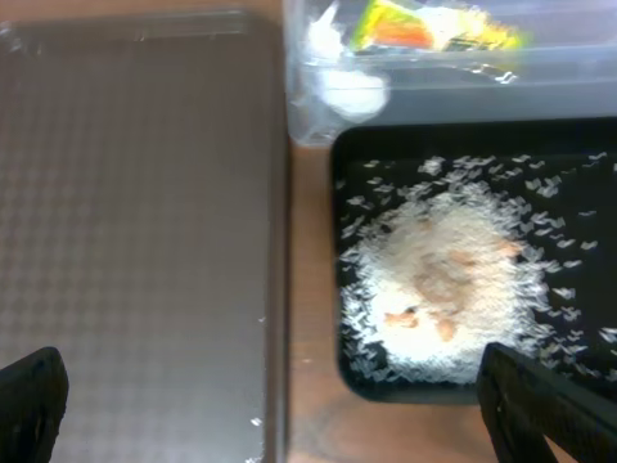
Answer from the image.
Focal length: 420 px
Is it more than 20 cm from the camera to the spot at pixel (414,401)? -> Yes.
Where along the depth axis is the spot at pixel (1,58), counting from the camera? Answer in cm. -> 36.8 cm.
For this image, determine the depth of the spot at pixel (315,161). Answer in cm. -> 34.0 cm.
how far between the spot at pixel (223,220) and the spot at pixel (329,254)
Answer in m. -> 0.088 m.
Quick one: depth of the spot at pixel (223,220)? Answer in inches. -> 12.9 in.
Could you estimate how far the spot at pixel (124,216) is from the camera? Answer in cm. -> 32.8 cm.
